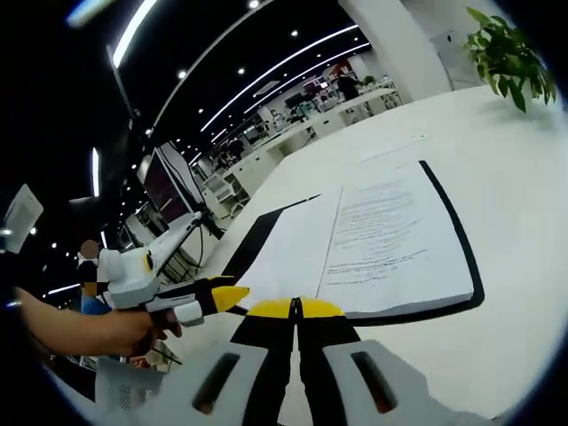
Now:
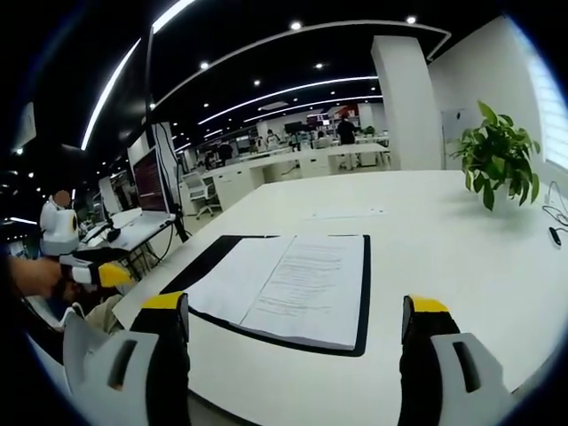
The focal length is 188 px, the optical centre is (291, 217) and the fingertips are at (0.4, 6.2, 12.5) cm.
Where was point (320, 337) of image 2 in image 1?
[426, 295]
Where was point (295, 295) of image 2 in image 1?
[372, 250]
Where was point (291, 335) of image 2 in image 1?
[388, 306]
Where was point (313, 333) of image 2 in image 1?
[416, 293]
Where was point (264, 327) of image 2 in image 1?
[346, 306]
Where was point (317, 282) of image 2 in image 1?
[393, 226]
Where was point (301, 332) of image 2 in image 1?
[400, 297]
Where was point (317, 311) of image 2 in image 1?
[410, 260]
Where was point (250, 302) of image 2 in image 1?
[318, 278]
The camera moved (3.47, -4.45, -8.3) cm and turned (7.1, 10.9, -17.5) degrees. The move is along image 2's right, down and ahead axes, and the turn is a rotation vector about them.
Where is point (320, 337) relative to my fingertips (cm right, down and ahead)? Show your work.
Same point in image 1: (426, 295)
Lens distortion: too large to triangulate
Depth by eye ≈ 22.3 cm
Right of the camera ≈ 4.1 cm
Down from the camera ≈ 16.7 cm
Offset = (right, down, depth) − fingertips = (4.1, 16.7, 22.3) − (0.4, 6.2, 12.5) = (3.7, 10.5, 9.8) cm
Would closing now pinch that exact spot? no
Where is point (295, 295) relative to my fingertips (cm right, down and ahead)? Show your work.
Same point in image 1: (372, 250)
Lens distortion: too large to triangulate
Depth by eye ≈ 31.6 cm
Right of the camera ≈ 0.7 cm
Down from the camera ≈ 13.8 cm
Offset = (right, down, depth) − fingertips = (0.7, 13.8, 31.6) − (0.4, 6.2, 12.5) = (0.3, 7.6, 19.1) cm
Would closing now pinch that exact spot? no
